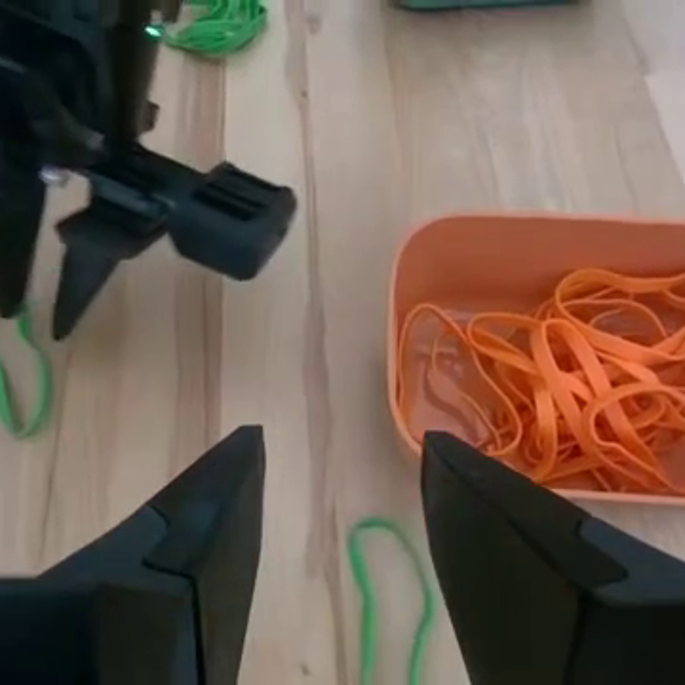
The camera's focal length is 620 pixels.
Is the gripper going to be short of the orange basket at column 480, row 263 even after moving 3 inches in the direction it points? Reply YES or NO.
YES
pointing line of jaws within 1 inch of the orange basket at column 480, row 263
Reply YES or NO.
NO
